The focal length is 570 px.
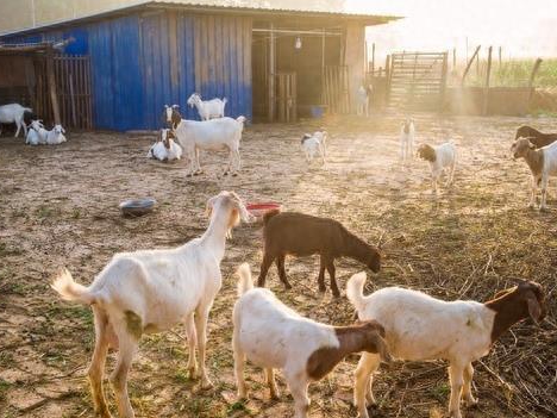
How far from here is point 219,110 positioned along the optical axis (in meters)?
20.4

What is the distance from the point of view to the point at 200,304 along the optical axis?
455 cm

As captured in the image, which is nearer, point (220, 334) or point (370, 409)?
point (370, 409)

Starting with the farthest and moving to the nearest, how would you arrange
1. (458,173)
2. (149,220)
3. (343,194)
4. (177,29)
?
(177,29), (458,173), (343,194), (149,220)

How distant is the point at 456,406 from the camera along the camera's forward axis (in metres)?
3.99

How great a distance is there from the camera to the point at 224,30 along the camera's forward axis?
21486 millimetres

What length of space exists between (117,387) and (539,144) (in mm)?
10270

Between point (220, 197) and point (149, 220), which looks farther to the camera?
point (149, 220)

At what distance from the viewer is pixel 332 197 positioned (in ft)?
34.6

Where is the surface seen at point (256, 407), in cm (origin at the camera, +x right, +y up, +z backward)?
(-16, -145, -417)

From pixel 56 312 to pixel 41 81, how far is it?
1928 cm

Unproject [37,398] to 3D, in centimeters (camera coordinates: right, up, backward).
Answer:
(-179, -140, -422)

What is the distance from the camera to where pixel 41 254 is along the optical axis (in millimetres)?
7471

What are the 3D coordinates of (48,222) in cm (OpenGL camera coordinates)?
(-365, -21, -901)

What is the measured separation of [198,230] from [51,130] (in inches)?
519

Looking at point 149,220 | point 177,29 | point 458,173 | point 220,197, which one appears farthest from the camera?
point 177,29

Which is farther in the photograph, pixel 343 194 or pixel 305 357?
pixel 343 194

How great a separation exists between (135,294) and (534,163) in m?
8.05

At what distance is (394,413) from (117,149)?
46.7ft

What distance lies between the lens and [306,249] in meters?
6.32

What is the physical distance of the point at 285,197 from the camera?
10.6m

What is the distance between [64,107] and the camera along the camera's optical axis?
22.8m

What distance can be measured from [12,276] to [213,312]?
262 cm
